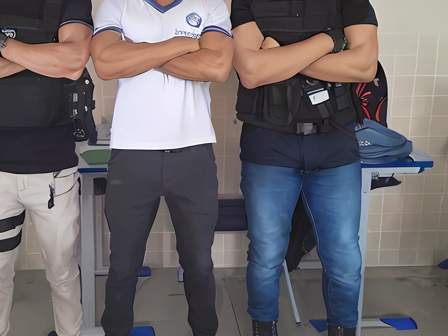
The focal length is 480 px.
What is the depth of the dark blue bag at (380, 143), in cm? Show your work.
Endpoints: (357, 142), (411, 142)
True size ~ 25.5 cm
Apparent size = 411 - 357 = 54 px
Depth = focal length * true size / apparent size = 480 * 25.5 / 54 = 226.7 cm
